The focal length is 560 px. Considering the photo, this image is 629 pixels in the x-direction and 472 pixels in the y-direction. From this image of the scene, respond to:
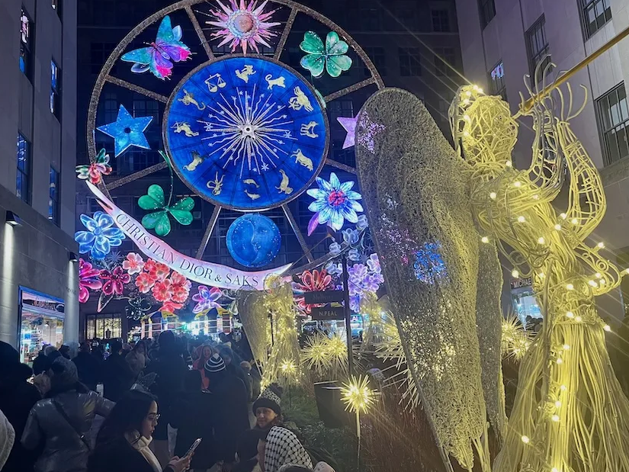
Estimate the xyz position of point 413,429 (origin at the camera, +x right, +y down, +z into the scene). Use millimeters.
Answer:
(908, 1776, 5101)

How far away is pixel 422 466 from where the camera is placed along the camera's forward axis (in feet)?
14.5

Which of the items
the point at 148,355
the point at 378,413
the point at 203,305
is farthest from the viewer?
the point at 203,305

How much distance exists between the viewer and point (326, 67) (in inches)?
543

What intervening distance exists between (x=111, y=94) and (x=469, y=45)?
1965cm

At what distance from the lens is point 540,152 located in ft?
11.1

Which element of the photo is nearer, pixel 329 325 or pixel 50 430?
pixel 50 430

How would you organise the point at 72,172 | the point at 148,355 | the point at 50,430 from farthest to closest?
the point at 72,172 → the point at 148,355 → the point at 50,430

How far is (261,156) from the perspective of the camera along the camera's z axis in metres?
12.5

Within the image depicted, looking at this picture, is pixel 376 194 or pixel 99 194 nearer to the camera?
pixel 376 194

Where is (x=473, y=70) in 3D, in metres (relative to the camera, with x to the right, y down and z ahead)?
(4.78, -4.97, 16.83)

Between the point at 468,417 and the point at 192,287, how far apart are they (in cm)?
2298

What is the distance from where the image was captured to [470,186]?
3116 millimetres

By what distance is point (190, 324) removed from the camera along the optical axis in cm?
2583

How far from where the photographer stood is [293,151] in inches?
499

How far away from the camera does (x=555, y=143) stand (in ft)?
11.2

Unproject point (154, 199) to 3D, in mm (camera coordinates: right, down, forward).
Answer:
(-3915, -893, 13619)

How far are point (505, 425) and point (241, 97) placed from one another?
1068 cm

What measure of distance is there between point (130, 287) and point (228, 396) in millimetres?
18487

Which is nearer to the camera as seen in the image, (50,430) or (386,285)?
(386,285)

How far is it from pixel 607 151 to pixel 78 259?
44.0ft

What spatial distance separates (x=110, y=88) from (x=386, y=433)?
1123 inches

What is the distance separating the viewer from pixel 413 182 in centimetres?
290
